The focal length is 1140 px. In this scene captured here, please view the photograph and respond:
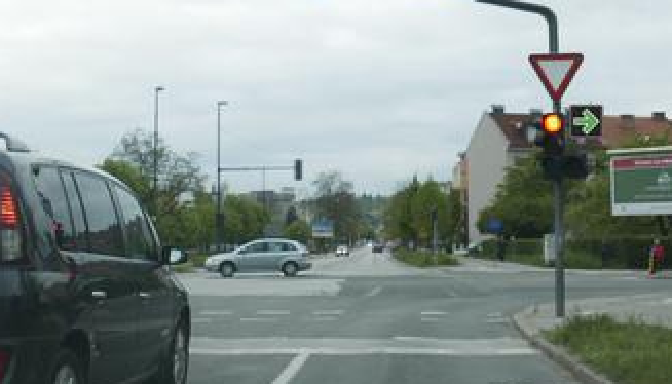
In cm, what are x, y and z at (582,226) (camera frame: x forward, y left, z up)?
(6910, -1486, -209)

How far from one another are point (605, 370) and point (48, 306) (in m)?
6.36

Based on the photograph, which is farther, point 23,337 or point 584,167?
point 584,167

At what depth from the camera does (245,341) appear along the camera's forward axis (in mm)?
15349

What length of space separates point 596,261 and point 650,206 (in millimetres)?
4175

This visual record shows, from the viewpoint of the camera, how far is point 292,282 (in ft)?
127

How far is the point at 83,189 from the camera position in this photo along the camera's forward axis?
746 cm

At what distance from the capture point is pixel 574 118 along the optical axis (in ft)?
57.3

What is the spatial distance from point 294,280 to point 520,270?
17.8m

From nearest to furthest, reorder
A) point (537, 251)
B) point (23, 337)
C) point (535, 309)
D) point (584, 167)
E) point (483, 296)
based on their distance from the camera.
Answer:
1. point (23, 337)
2. point (584, 167)
3. point (535, 309)
4. point (483, 296)
5. point (537, 251)

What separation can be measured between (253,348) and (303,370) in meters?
2.70

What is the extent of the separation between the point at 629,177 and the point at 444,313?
41996 mm

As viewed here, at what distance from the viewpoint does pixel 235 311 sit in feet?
73.0

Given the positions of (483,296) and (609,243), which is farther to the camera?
(609,243)

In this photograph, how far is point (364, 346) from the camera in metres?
14.8

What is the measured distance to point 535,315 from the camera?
65.1 feet

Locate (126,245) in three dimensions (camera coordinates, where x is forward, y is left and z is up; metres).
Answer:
(8.20, 1.51, -0.38)

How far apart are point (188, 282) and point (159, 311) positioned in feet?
101

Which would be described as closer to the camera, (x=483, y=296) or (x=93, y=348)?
(x=93, y=348)

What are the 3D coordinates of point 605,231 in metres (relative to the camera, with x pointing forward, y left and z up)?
(67.37, -15.81, -2.28)

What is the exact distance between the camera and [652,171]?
60517 mm

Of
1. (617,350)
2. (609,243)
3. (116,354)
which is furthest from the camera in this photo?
(609,243)

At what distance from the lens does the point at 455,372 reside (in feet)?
38.8
